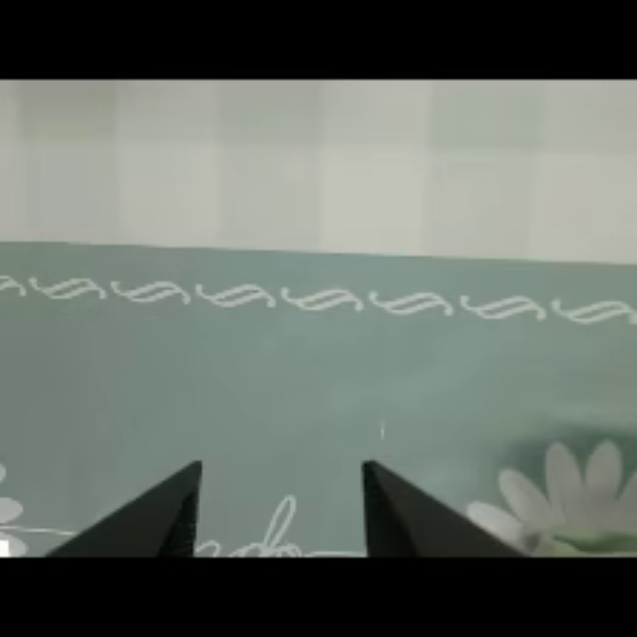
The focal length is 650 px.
Find which of point column 604, row 197 and point column 209, row 450 lies farther from the camera. -> point column 209, row 450
How much distance separates the camera from point column 100, row 172? -> approximately 0.274 metres
need distance point column 314, row 373 to point column 362, row 359 -> approximately 0.022 metres
What depth does the camera see point column 89, row 282 at? -> approximately 0.286 metres
Along the viewing direction, how far away is point column 314, row 373? -> approximately 0.287 metres
Guess how far point column 499, row 373 is from the lens. -> approximately 0.280 metres
What's the depth of point column 362, row 359 in this frame? -> approximately 0.283 metres
